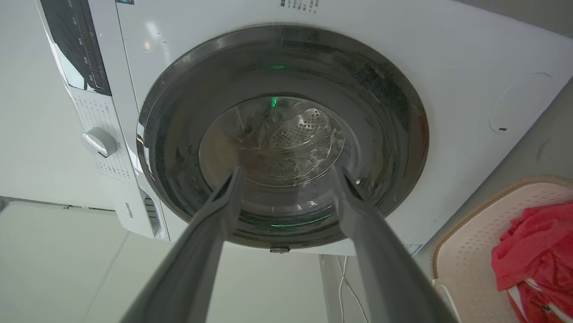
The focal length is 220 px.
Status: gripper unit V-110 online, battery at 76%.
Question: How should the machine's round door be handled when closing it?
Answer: Push gently, keeping the gripper clear.

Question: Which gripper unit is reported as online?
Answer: The gripper unit reported as online is V-110.

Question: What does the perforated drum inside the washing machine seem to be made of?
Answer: The drum seems to be made of shiny metal.

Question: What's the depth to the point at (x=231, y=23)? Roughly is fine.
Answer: 29 centimeters

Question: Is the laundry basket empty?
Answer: No, it holds red fabric.

